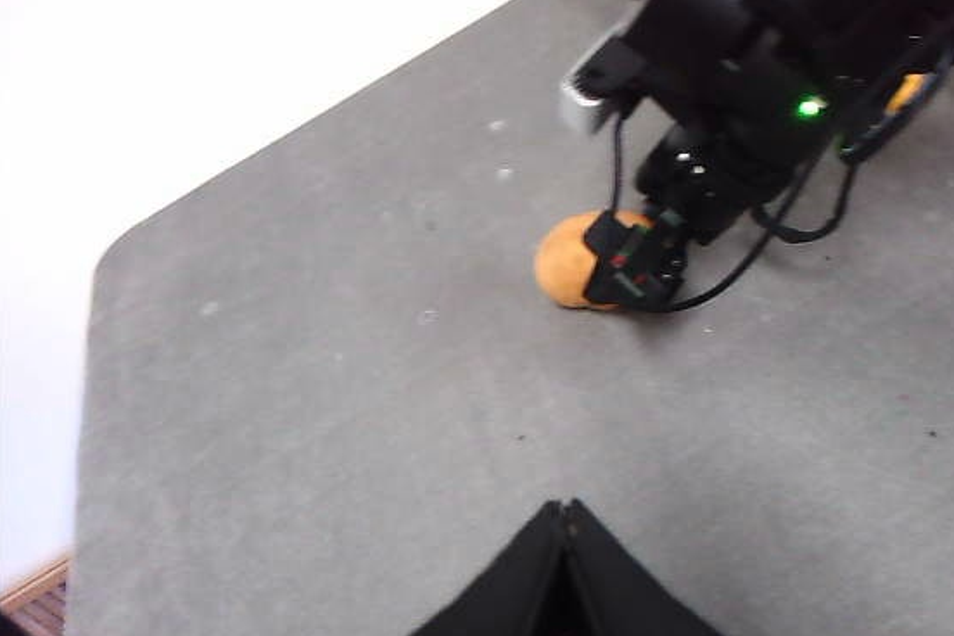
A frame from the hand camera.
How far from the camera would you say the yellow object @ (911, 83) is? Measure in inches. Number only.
14.9
